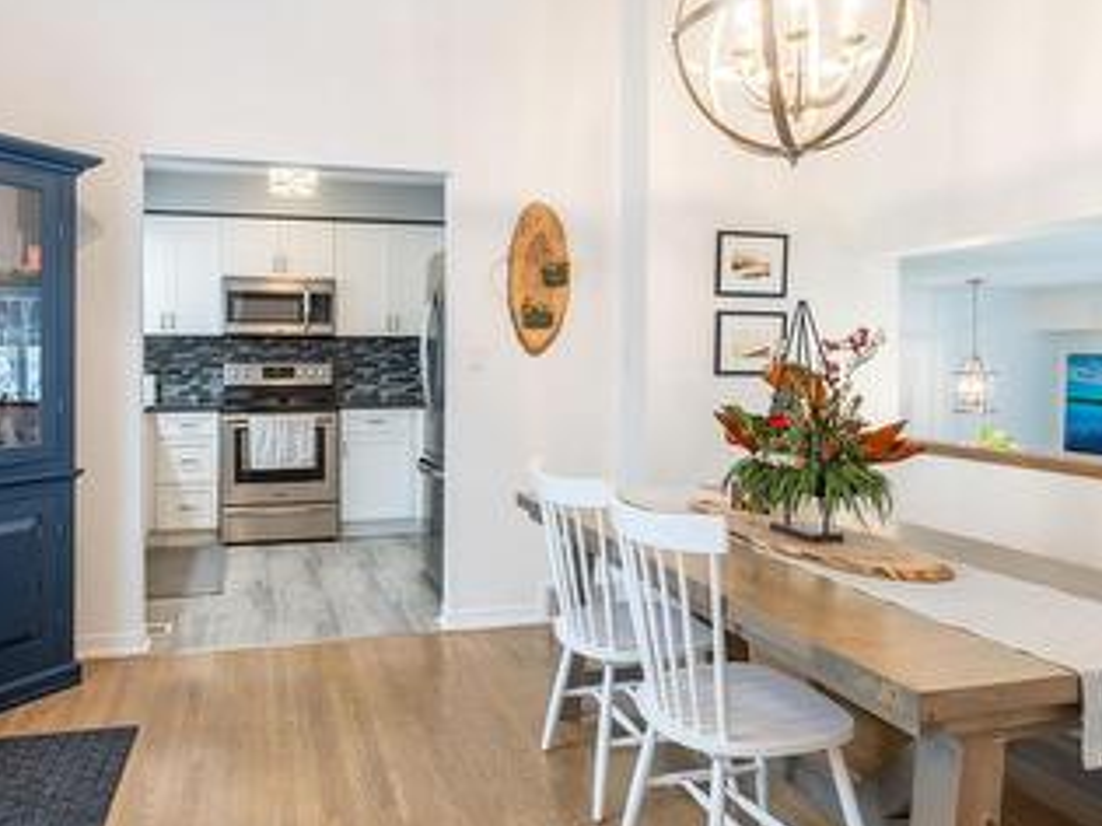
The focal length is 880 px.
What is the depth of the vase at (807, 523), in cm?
243.7
